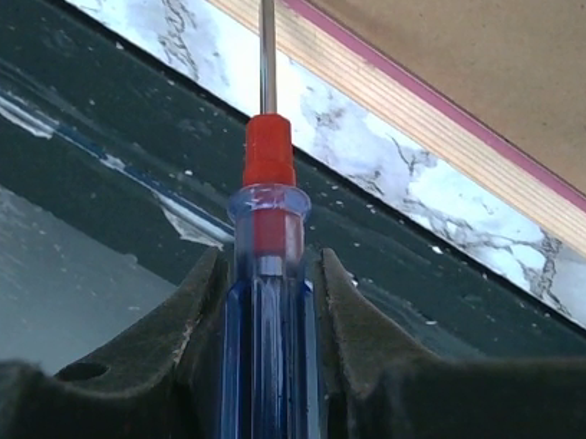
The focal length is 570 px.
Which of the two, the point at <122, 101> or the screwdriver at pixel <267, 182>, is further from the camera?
point at <122, 101>
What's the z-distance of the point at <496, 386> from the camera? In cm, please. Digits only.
3.3
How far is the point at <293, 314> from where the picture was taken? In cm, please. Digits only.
12.1
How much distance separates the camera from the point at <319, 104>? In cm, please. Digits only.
21.9
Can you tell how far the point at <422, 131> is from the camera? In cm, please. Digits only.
19.2
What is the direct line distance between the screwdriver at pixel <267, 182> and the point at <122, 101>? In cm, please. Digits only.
14.1
